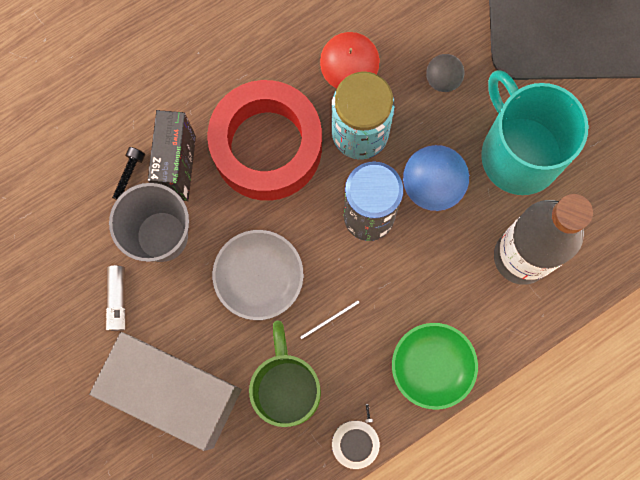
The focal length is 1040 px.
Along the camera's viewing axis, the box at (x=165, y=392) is 97.3 centimetres out.
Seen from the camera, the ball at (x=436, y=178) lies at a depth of 102.3 centimetres.
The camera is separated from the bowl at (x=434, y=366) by 105.3 centimetres.
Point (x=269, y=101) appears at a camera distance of 106.5 centimetres.
